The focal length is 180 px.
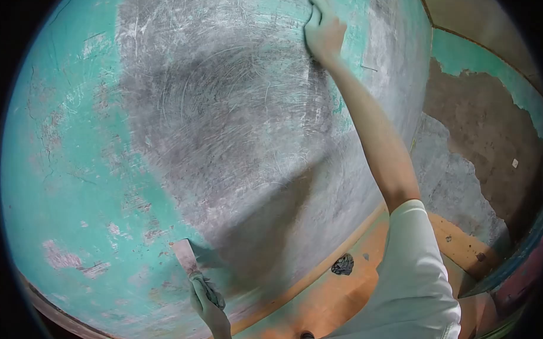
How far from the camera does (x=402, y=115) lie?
92.5 centimetres

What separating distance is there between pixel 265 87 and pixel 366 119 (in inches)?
7.03

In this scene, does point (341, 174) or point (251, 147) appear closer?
point (251, 147)

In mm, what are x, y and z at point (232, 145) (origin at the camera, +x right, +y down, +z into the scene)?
(-70, -42, 315)

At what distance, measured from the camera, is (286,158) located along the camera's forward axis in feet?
1.384

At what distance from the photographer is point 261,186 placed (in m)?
0.415

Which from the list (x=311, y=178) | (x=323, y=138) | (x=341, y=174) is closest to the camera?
(x=323, y=138)

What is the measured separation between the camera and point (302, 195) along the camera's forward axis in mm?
535

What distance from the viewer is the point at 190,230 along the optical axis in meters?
0.340

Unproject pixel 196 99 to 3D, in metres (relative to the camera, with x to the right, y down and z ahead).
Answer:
(-0.111, -0.103, 0.237)

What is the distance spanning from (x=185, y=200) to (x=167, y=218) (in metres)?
0.053

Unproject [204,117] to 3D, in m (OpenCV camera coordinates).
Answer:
(-0.103, -0.081, 0.259)

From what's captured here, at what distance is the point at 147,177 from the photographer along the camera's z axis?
0.782 ft

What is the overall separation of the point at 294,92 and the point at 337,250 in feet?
4.409

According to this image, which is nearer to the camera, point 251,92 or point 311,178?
point 251,92

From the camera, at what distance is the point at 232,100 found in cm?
27.4

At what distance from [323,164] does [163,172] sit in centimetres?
43.4

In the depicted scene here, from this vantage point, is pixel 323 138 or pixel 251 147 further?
pixel 323 138

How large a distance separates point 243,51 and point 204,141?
0.158 meters

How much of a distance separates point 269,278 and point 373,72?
3.025ft

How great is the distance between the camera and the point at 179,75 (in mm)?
203

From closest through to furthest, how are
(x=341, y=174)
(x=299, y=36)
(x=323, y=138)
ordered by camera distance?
(x=299, y=36) < (x=323, y=138) < (x=341, y=174)

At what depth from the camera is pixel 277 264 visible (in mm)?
680
